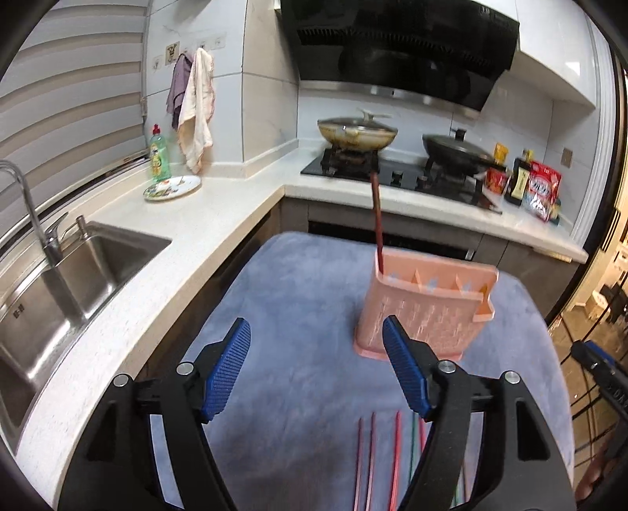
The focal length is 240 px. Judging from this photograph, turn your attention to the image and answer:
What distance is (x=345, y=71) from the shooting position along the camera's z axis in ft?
2.81

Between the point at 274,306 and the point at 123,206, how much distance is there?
62.5cm

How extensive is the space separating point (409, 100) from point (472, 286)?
1012 millimetres

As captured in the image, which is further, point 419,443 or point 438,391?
point 419,443

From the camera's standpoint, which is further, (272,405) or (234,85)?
(234,85)

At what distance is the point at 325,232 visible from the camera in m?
0.81

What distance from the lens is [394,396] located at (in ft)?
0.91

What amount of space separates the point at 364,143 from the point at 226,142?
474 millimetres

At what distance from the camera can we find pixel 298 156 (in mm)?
1024

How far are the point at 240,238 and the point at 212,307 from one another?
16.0cm

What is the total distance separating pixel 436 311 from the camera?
0.25 m

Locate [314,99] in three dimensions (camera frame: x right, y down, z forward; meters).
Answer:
(-0.004, -0.793, 1.050)

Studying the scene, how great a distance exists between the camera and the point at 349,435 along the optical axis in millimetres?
231

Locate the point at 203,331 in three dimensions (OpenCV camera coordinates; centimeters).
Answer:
(-17.6, 12.1, 34.2)

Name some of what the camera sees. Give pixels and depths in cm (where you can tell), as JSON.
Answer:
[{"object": "patterned plate", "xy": [172, 188], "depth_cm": 66.3}, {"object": "steel sink", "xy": [90, 260]}, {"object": "green dish-soap bottle", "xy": [159, 155], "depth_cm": 70.9}]

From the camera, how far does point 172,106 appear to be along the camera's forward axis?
58.1 centimetres

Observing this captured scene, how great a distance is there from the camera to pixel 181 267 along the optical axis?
375 millimetres

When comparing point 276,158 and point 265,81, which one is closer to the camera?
point 265,81
